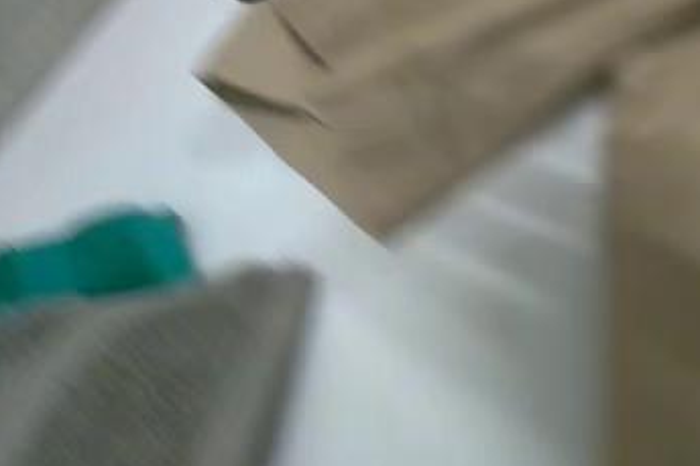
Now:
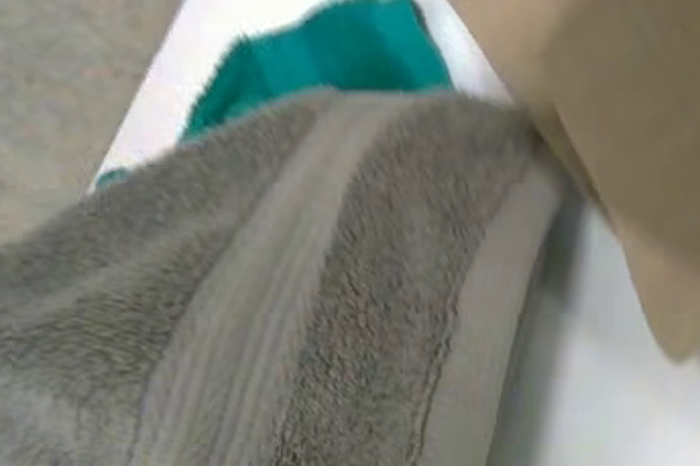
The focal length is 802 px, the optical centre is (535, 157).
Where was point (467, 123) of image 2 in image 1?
[205, 328]
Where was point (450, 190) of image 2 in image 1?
[180, 389]
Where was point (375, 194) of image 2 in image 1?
[105, 393]
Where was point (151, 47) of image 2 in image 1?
out of view
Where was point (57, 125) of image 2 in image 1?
out of view
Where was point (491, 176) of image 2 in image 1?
[221, 376]
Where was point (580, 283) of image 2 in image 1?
out of view
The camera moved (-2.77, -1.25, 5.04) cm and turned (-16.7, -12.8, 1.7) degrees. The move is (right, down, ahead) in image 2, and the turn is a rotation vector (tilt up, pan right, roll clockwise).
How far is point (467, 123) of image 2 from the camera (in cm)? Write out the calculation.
In image 1: (205, 328)
Lens distortion: small
Without the rotation = (205, 328) rotated by (16.7, 12.8, -1.7) degrees = (406, 94)
Shift in x = 406 - 467 = -61 px
Pixels from centre = 406 - 535 = -129 px
Depth = (focal length * move right - pixels from centre * move ahead) / shift = (802 * (-2.77) - (-129) * 5.04) / (-61) = (-2221.54 - (-650.16)) / (-61) = -1571.38 / (-61) = 25.8 cm
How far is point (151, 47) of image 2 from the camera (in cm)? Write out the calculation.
In image 1: out of view, so can't triangulate
Estimated depth ~ 60.7 cm
